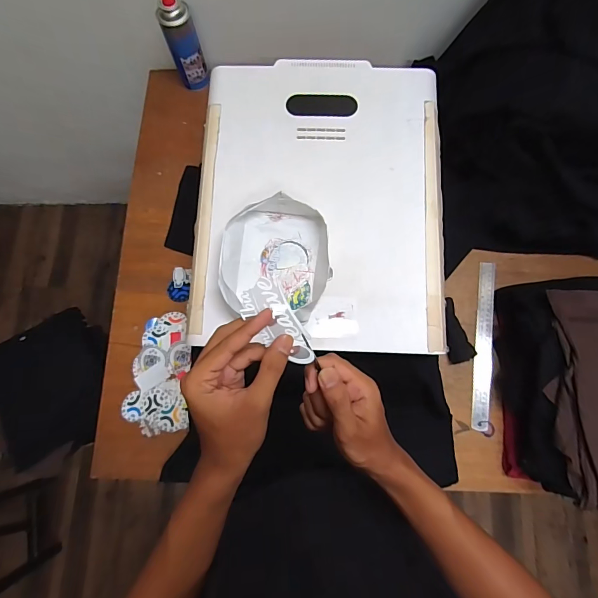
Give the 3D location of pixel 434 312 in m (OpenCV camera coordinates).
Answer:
(0.208, 0.021, 0.566)

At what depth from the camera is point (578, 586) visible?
4.254 feet

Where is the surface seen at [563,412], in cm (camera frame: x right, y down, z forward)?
(40.9, 17.6, 57.0)

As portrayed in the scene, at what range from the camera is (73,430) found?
89.0cm

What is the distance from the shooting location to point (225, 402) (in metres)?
0.313

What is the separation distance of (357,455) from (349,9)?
2.545 ft

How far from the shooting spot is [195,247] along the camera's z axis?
24.10 inches

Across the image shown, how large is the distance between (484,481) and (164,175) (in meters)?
0.893

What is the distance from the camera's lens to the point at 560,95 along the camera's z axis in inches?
20.20

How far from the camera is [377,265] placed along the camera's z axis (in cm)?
58.9

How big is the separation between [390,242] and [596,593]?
1.602 m

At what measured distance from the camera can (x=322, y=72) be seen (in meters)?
0.656

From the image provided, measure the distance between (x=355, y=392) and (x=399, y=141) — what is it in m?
0.461

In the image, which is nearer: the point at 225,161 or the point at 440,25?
the point at 225,161

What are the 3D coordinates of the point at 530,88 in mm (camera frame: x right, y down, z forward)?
(335, -305, 533)

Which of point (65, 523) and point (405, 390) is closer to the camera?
point (405, 390)

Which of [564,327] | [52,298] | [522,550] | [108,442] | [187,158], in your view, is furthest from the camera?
[52,298]

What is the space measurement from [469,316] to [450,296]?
53 millimetres

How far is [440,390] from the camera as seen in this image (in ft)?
2.179

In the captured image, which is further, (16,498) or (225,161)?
(16,498)

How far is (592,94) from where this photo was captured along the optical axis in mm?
503

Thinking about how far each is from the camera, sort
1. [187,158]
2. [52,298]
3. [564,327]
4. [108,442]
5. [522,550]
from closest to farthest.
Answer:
[564,327] < [108,442] < [187,158] < [522,550] < [52,298]

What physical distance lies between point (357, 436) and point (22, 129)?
6.433 feet
